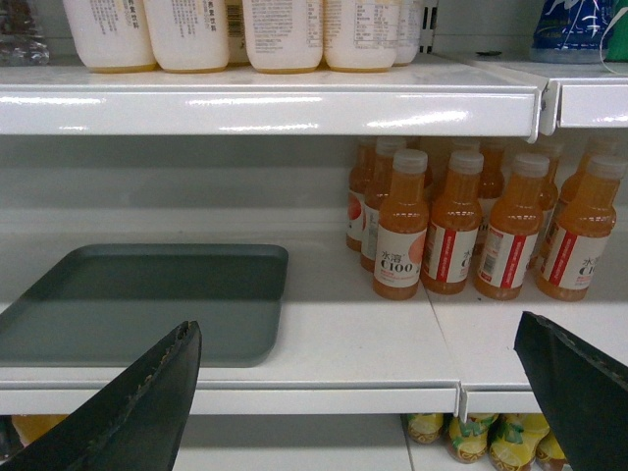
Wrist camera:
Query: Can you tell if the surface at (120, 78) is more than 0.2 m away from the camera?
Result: Yes.
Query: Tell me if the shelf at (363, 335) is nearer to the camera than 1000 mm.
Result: Yes.
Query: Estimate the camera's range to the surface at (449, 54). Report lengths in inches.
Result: 21.5 in.
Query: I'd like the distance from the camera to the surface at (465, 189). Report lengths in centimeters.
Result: 48.6 cm.
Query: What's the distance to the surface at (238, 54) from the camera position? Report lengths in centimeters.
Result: 35.5 cm.
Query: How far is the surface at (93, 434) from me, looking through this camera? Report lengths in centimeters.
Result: 6.4 cm.
